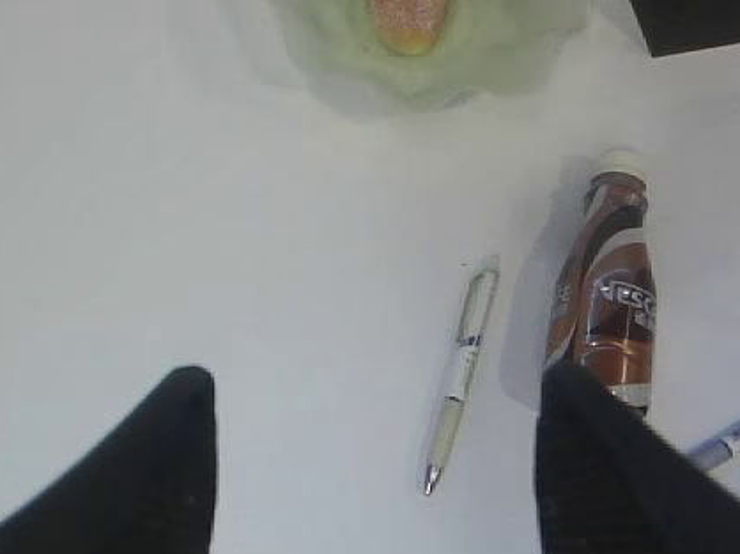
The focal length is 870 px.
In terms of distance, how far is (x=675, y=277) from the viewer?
549mm

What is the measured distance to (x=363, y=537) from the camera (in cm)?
49.3

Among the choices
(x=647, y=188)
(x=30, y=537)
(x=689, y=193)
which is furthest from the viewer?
(x=689, y=193)

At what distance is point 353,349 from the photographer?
527 millimetres

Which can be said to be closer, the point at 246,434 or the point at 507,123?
the point at 246,434

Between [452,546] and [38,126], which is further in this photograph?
[38,126]

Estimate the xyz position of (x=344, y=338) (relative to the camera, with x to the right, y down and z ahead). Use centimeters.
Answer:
(-1.6, 3.7, 53.0)

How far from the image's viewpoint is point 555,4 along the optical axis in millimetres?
568

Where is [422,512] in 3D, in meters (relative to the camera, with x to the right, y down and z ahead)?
(0.029, 0.130, 0.499)

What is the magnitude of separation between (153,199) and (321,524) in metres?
0.23

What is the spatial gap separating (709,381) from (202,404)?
1.554 feet

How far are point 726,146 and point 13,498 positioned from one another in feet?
1.61

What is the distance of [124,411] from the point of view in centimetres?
51.3

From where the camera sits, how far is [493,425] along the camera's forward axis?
0.52 metres

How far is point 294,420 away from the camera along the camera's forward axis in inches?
20.20

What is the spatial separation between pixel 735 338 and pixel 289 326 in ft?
0.88

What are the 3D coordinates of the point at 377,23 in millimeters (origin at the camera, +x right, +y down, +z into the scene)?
(5, -169, 569)

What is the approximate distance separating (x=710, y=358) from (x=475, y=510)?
0.17 meters

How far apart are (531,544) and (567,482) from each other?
16.18 inches

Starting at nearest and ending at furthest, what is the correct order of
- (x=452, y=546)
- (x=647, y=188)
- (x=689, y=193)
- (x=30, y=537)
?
(x=30, y=537) < (x=452, y=546) < (x=647, y=188) < (x=689, y=193)

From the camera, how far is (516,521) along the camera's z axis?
499 mm

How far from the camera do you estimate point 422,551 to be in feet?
1.61

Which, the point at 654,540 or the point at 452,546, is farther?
the point at 452,546
